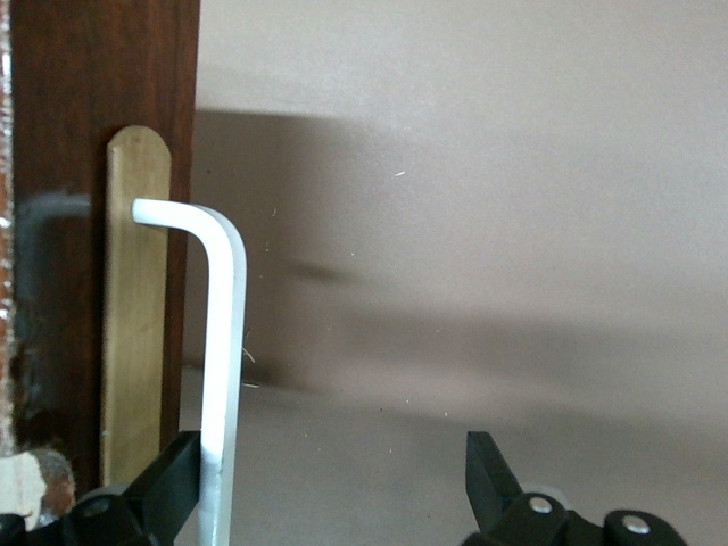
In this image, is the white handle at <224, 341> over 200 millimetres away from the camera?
No.

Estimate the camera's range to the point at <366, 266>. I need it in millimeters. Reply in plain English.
I'd estimate 273 millimetres.

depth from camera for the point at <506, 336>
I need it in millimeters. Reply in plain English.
Approximately 267 millimetres.

